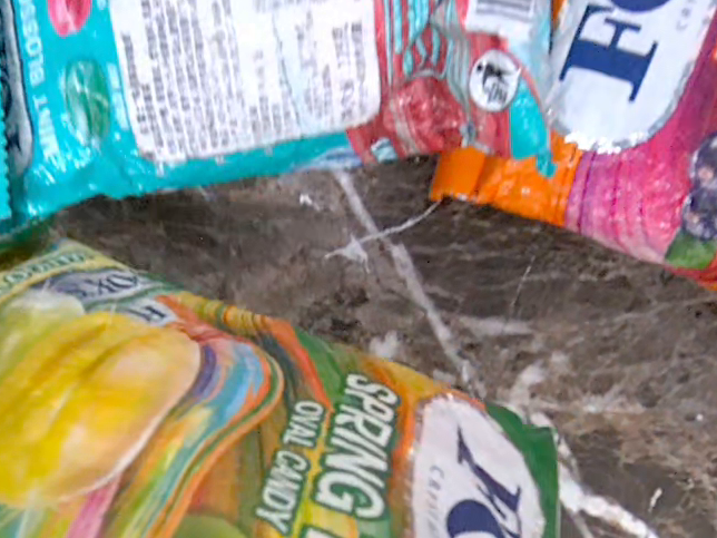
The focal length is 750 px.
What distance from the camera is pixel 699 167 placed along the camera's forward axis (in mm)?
201

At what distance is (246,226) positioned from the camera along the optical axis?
0.679 ft

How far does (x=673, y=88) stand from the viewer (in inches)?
7.96

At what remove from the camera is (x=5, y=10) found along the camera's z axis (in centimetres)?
17.9

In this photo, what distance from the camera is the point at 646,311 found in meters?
0.22

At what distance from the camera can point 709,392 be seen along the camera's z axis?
22.2cm

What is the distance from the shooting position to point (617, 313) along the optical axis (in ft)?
0.72

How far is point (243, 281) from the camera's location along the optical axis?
0.20 metres

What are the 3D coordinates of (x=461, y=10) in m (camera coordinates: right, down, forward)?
(0.021, -0.051, 0.182)

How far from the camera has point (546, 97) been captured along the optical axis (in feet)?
0.62

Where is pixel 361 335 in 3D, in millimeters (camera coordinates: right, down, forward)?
(0, 19, 207)
